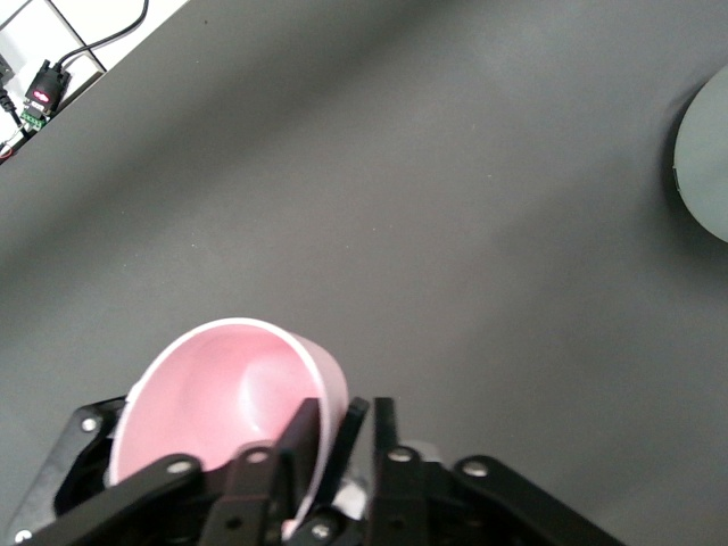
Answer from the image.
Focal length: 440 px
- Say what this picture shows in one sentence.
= A black gripper holds a pink cup over a grey surface, with a pale rounded object at the right edge and some cables and electronics in the top left corner.
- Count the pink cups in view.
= There is one pink cup.
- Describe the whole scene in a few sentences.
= A black robotic gripper at the bottom of the view is holding a pink cup with a pale rim above a plain grey surface. A pale, round-edged object is partly visible at the right edge. In the top left corner, there are black cables and a small electronic device with a red light against a white background.
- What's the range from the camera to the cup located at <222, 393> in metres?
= 0.196
